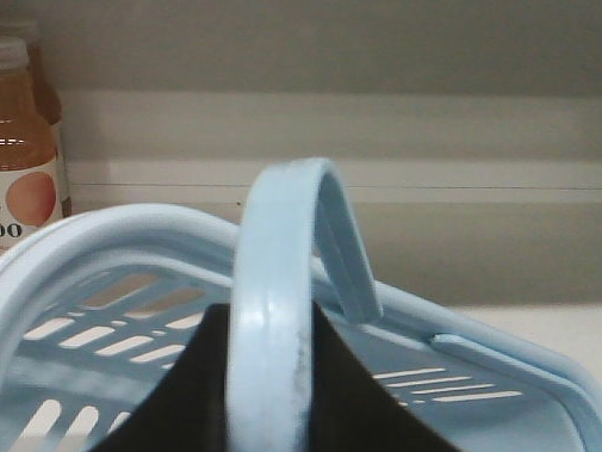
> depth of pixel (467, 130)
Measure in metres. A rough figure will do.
0.65 metres, roughly.
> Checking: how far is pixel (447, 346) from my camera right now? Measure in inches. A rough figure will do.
Approximately 9 inches.
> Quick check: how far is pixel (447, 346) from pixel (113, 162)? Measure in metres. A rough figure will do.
Estimated: 0.47 metres.
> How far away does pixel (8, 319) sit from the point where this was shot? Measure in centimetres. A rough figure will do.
About 12 centimetres from the camera.
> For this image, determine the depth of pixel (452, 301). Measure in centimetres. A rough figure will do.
51 centimetres.
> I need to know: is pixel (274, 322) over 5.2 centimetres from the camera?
Yes
